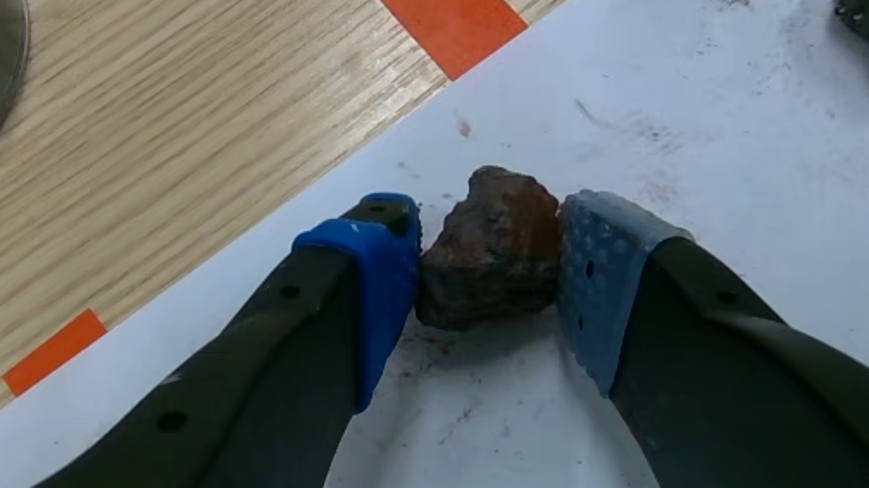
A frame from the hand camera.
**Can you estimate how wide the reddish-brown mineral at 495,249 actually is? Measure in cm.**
2.5 cm

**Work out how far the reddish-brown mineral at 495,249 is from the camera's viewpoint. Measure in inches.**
4.8 in

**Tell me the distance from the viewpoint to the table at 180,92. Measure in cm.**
13.8 cm

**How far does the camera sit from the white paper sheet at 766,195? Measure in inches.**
4.9 in

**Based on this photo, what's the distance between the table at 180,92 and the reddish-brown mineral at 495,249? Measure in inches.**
2.8 in

